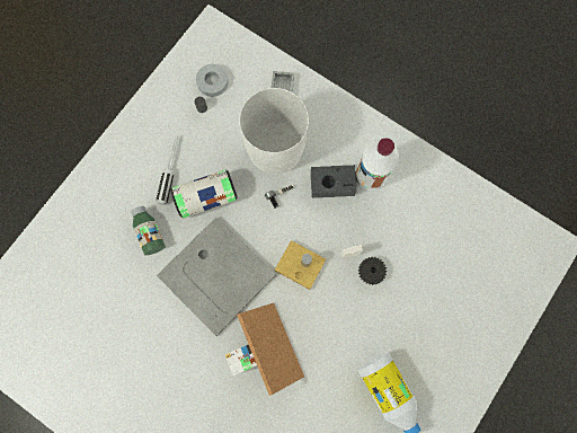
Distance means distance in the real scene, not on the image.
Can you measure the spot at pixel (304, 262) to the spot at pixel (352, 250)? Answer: 0.095 m
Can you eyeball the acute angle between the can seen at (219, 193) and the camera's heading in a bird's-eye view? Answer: 69 degrees
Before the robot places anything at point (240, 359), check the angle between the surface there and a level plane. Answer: 0 degrees
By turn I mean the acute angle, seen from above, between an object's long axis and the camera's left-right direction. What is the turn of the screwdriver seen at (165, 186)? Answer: 80 degrees
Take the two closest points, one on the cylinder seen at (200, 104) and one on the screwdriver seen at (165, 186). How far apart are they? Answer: 0.072 m
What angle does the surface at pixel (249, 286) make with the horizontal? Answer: 0 degrees
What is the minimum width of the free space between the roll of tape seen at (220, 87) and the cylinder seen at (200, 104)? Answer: 0.018 m
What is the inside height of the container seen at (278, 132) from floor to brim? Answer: 0.147 m
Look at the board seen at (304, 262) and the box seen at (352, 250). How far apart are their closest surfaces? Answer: 0.034 m
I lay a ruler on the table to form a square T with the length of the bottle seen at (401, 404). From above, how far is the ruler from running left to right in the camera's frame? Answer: 30 degrees
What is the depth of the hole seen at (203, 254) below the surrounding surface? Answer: 0.010 m
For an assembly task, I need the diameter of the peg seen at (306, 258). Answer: 0.020 m
